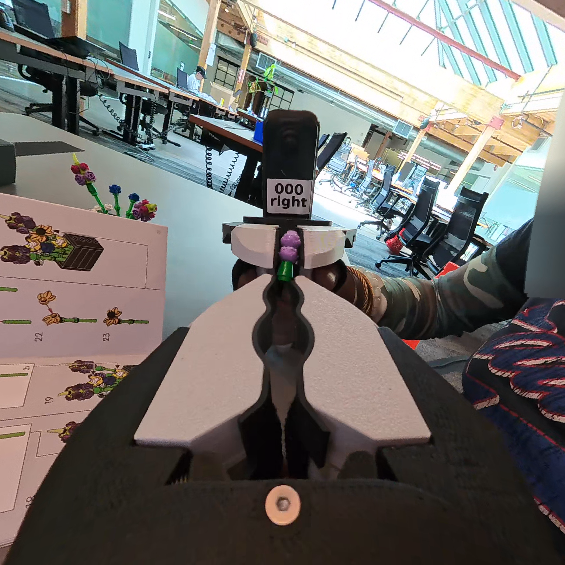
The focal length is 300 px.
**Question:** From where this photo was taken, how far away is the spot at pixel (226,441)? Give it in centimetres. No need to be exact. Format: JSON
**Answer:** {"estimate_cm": 6}

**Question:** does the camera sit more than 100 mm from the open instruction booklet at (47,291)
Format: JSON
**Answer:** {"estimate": true}

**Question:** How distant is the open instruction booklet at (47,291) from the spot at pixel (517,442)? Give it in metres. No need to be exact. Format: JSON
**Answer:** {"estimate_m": 0.32}

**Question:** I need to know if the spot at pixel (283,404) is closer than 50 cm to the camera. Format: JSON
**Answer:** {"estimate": true}

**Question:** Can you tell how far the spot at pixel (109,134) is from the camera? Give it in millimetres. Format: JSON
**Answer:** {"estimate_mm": 3755}

